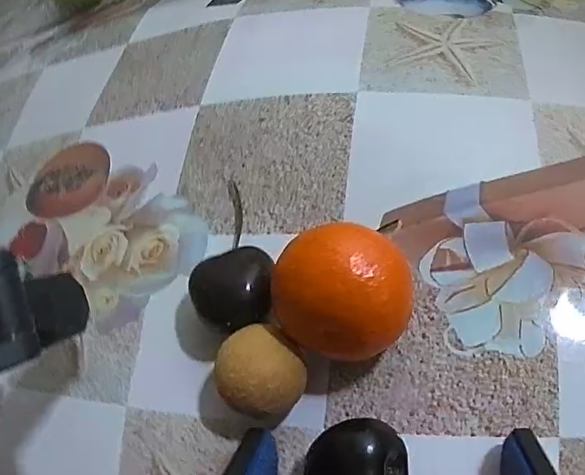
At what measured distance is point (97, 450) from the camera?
0.139m

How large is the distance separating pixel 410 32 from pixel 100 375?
18.5cm

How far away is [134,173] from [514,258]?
0.492 feet

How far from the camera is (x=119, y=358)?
0.154 meters

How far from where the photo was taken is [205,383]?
0.463 ft

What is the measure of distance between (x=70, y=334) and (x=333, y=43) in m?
0.155

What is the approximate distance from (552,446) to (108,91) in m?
0.246

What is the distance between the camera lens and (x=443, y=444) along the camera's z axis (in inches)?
4.51

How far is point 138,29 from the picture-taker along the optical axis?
25.3cm

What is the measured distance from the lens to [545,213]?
13.9cm

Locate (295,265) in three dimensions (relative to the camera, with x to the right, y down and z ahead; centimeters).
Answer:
(0.1, 0.7, 11.7)

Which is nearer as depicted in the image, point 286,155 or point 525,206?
point 525,206

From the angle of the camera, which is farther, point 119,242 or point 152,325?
point 119,242

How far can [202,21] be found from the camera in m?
0.236

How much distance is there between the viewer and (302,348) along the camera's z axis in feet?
0.408

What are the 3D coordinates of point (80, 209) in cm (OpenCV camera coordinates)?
(-9.3, -1.5, 19.3)

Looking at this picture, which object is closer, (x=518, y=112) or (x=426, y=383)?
(x=426, y=383)
